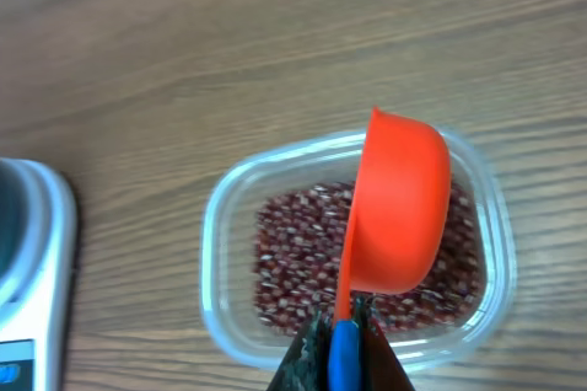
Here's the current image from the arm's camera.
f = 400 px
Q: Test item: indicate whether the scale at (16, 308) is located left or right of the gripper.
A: left
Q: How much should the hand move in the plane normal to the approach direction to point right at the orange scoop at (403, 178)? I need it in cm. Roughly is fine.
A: right: 1 cm, then up: 3 cm
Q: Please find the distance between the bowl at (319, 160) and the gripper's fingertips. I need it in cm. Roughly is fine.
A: roughly 14 cm
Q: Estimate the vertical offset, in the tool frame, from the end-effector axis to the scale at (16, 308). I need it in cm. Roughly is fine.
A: down: 14 cm
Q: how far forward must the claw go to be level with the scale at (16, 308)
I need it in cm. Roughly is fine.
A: roughly 18 cm
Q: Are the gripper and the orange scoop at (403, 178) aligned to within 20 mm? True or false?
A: false
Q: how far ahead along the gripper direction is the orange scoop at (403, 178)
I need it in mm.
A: roughly 33 mm
